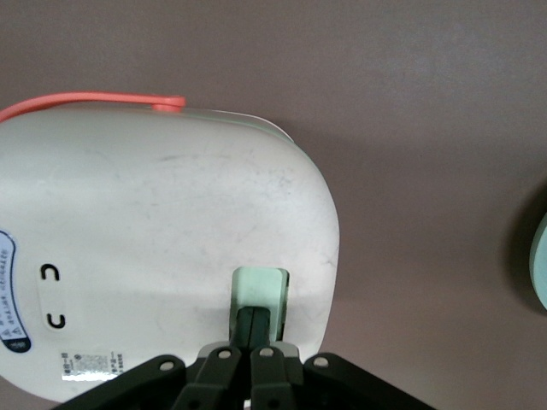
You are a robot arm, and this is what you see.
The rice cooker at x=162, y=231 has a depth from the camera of 14.3 centimetres.
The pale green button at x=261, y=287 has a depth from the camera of 15.5 centimetres.
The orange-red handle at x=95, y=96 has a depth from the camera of 19.8 centimetres.
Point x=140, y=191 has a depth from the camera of 13.6 centimetres.
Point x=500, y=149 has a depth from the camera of 32.3 centimetres.
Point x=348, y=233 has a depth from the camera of 34.7 centimetres.
